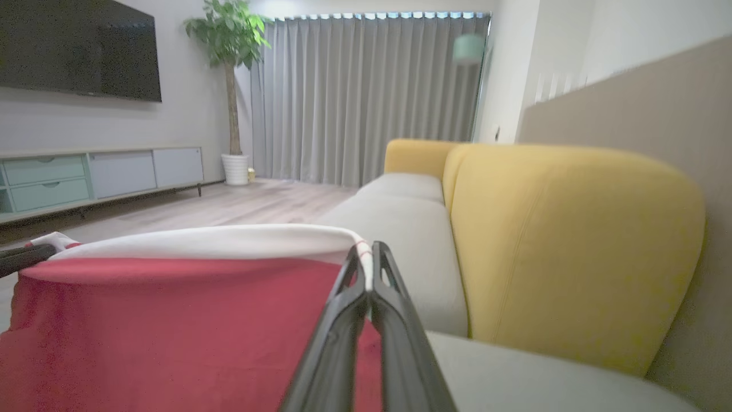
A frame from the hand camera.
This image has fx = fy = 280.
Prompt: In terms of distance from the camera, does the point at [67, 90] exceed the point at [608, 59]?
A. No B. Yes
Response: B. Yes

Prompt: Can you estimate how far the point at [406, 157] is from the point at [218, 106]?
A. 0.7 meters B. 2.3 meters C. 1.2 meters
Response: B. 2.3 meters

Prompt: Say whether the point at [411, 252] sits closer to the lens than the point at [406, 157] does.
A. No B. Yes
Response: B. Yes

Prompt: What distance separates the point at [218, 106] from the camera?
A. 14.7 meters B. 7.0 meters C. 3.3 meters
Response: C. 3.3 meters

